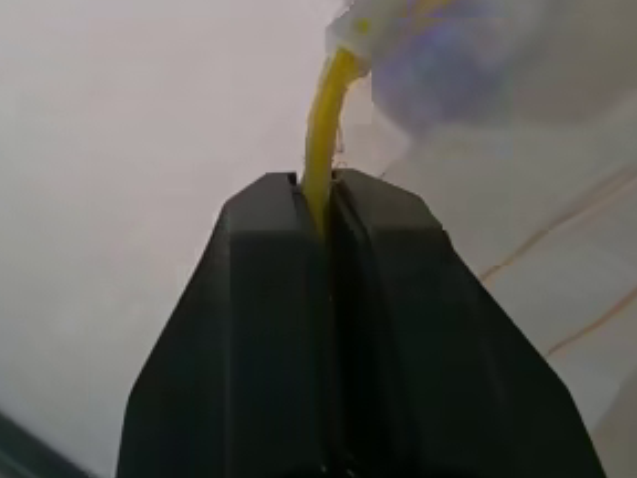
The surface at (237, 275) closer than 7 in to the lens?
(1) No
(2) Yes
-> 2
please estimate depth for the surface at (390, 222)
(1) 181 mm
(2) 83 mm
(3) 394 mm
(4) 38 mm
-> 2
